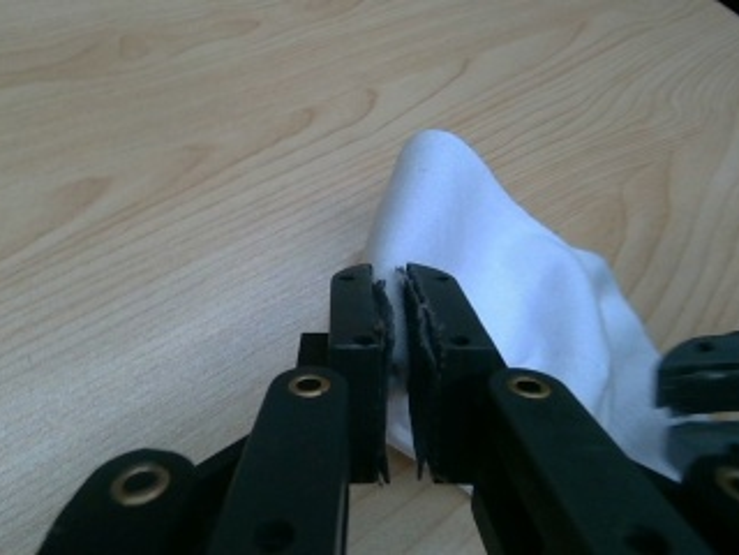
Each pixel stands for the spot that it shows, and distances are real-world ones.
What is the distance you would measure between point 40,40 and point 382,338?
0.187m

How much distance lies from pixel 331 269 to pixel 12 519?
0.103 metres

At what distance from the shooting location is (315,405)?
0.066 meters

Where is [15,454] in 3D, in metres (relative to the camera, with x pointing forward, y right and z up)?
(0.109, -0.081, -0.041)

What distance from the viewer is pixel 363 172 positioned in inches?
7.48

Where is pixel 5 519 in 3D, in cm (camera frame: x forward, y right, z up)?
(10.3, -7.9, -5.2)

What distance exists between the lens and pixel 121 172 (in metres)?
0.158

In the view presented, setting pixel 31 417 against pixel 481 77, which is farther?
pixel 481 77

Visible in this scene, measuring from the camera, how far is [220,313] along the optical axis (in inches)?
5.62

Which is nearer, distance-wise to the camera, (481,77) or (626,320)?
(626,320)

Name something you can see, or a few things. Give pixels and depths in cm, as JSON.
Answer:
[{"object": "table", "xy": [79, 174], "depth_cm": 15.3}, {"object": "sock", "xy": [518, 267], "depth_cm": 13.5}]

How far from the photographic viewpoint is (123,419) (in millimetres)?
120

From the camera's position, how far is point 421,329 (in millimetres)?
86

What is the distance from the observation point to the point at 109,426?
0.119 metres

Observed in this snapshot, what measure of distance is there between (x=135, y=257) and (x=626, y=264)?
181 mm

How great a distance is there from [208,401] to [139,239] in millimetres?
55

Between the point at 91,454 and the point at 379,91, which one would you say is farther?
the point at 379,91

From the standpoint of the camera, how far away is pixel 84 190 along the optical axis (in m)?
0.150
